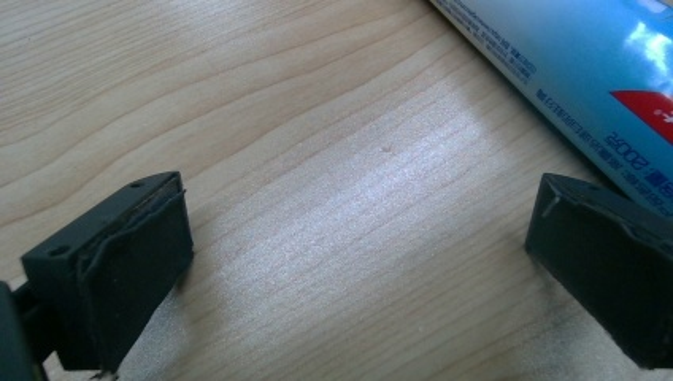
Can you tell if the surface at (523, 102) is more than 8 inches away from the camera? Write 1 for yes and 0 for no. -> 0
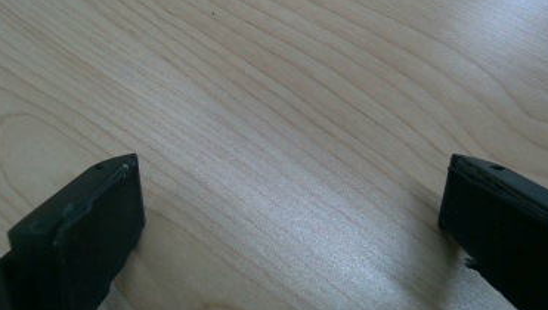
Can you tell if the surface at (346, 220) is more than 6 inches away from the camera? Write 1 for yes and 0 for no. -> 0
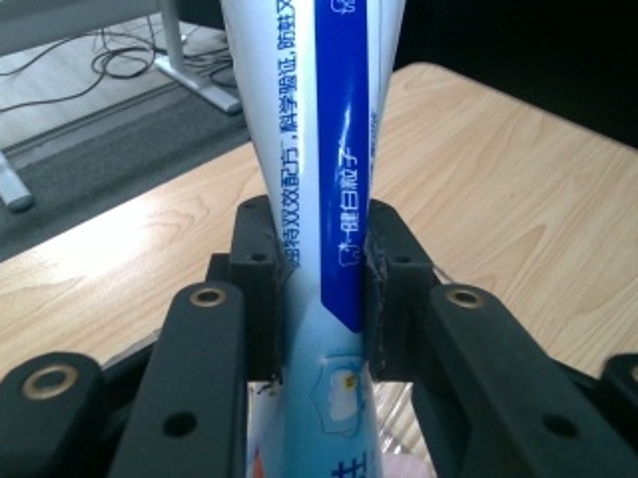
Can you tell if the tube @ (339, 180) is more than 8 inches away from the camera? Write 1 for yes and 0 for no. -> 0
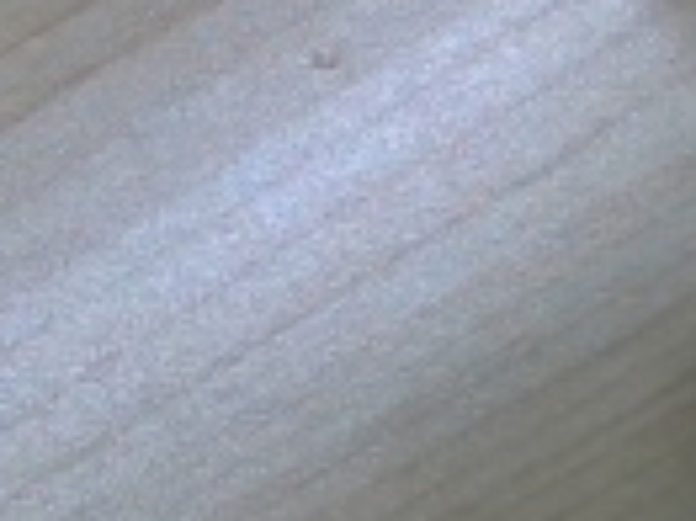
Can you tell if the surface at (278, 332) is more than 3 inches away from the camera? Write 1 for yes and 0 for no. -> 1
